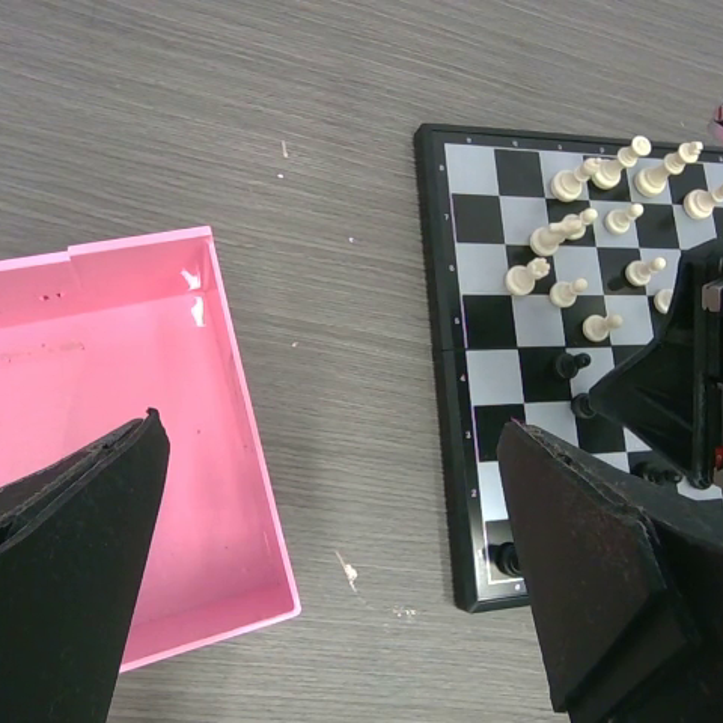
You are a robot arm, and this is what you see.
Q1. If the white pawn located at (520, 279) were shoved to the right across the picture, would it head toward the edge or the middle?
A1. The edge.

Q2. If this photo were cropped to just its right half, would most of the white pawn survive the crop?
A2. Yes.

